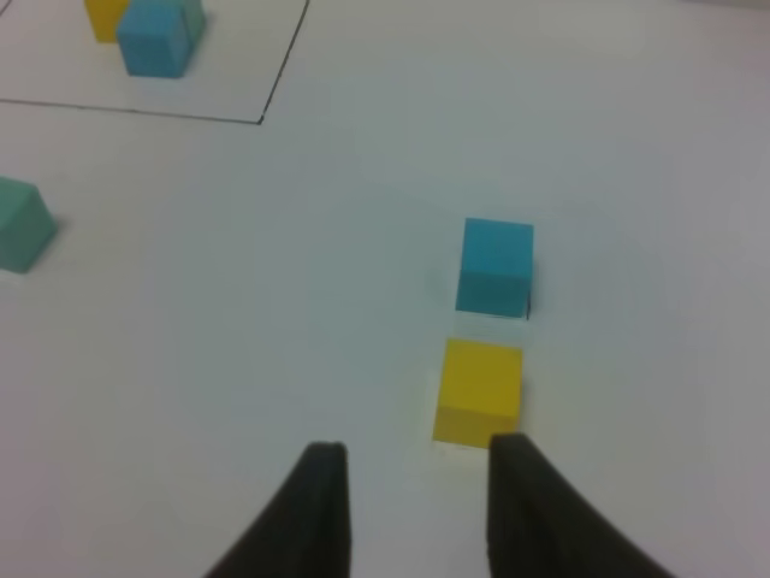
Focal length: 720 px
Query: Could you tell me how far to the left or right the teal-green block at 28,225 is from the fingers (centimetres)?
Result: left: 22.3 centimeters
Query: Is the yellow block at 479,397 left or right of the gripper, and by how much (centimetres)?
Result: right: 4.4 centimeters
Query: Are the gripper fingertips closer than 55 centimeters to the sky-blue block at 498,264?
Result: yep
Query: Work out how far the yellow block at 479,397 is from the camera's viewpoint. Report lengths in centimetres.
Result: 36.1 centimeters
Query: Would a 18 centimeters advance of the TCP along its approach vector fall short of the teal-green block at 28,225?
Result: yep
